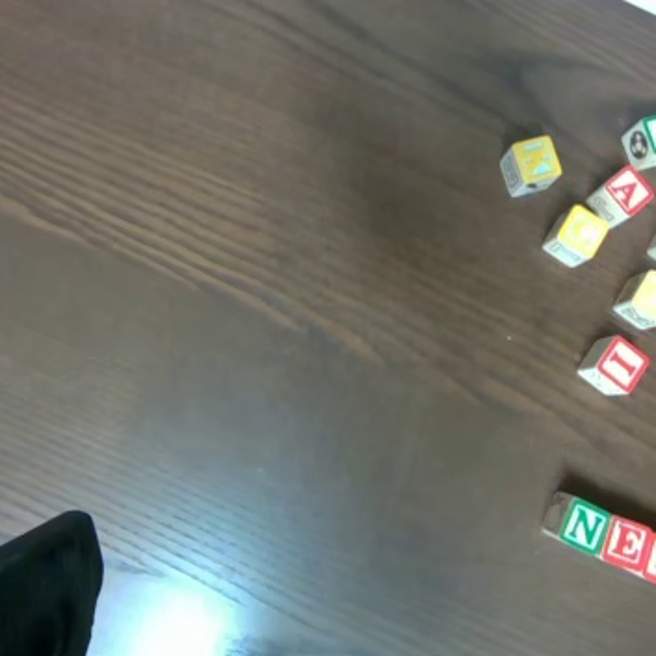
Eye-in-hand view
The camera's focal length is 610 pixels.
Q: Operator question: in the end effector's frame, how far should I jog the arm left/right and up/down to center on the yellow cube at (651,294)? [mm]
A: 188 to the right, 89 down
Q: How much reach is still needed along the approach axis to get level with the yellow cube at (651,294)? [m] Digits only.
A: 0.324
